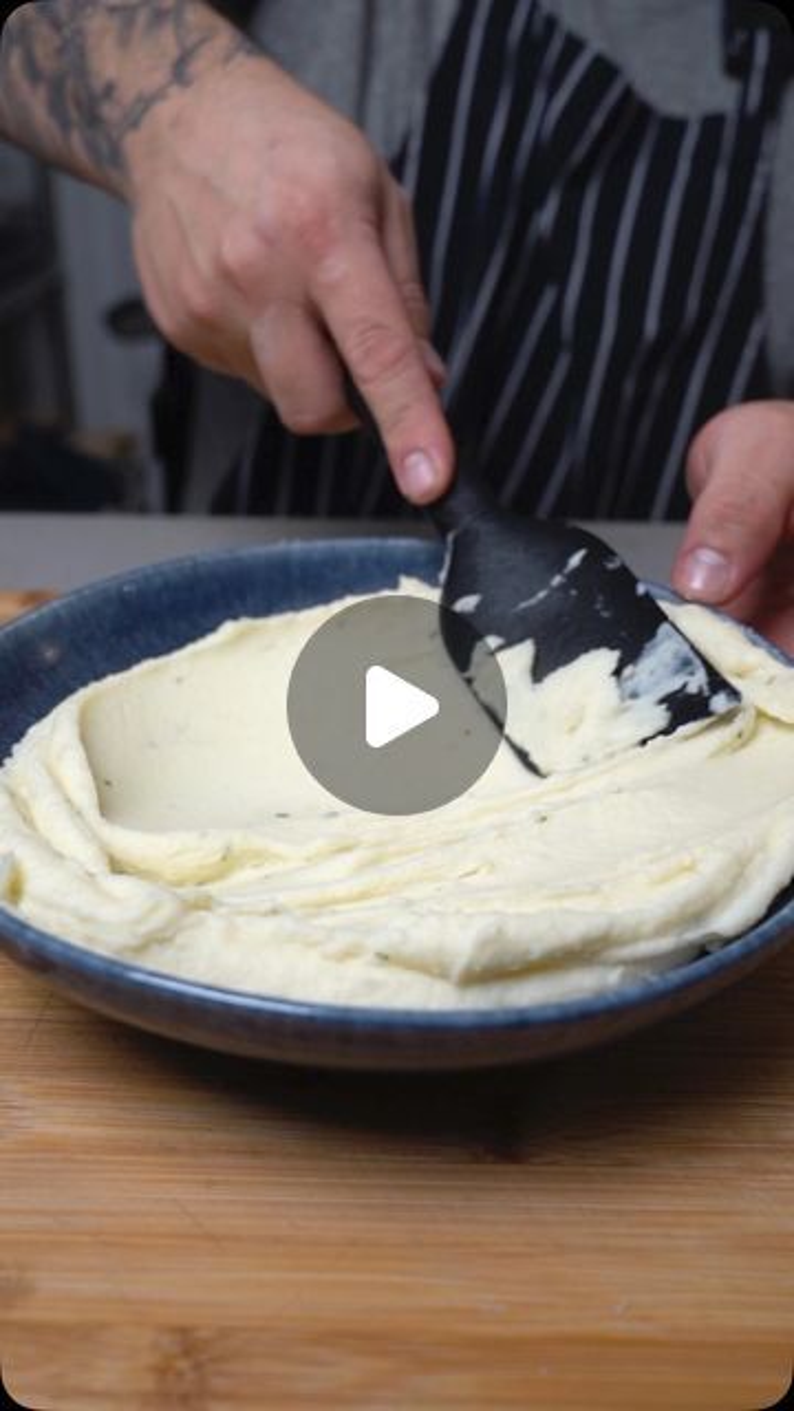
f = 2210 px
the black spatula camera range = 71 centimetres
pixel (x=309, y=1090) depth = 59 centimetres
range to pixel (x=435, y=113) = 89 centimetres
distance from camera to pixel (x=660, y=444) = 96 centimetres
